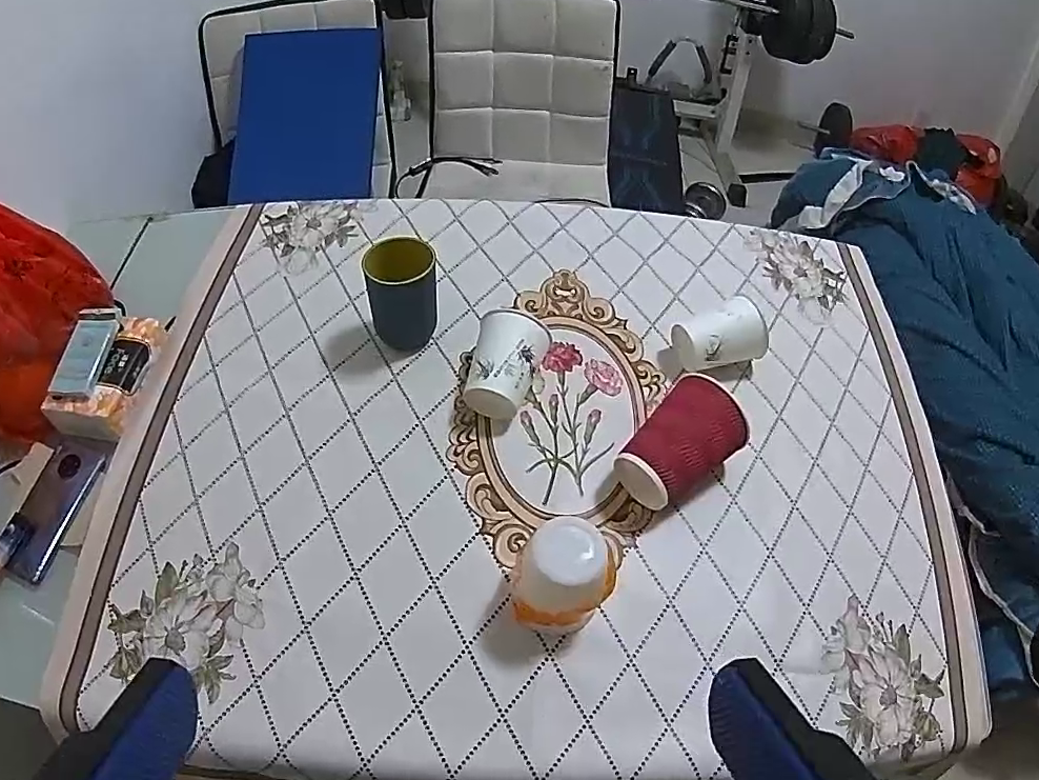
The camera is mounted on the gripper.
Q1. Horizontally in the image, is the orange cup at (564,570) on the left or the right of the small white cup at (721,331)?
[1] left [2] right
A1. [1]

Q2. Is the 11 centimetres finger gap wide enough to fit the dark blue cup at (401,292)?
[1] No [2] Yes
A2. [2]

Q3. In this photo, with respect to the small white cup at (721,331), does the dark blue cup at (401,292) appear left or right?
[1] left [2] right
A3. [1]

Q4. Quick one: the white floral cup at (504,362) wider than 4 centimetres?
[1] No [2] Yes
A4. [2]

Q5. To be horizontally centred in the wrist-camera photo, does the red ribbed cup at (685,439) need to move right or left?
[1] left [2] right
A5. [1]

